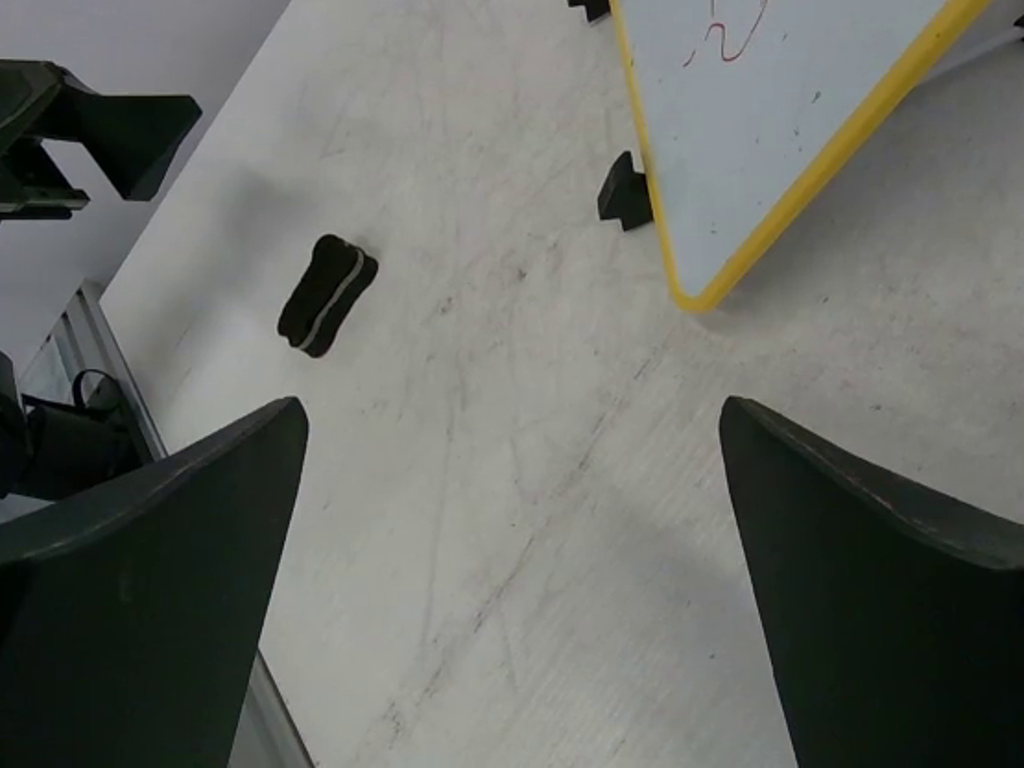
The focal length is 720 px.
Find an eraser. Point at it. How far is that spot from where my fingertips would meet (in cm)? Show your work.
Where the fingertips would meet: pixel (510, 420), depth ≈ 14.9 cm
Eraser: pixel (327, 294), depth ≈ 42.9 cm
Ahead = object depth - fingertip depth = 42.9 - 14.9 = 28.0 cm
Right of the fingertips ≈ -11.2 cm
Down from the fingertips ≈ -4.2 cm
Straight-line distance = sqrt(ahead^2 + right^2 + down^2) = sqrt(28.0^2 + (-11.2)^2 + (-4.2)^2) = 30.4 cm
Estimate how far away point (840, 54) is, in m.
0.19
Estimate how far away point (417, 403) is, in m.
0.37
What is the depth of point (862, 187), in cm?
26.9
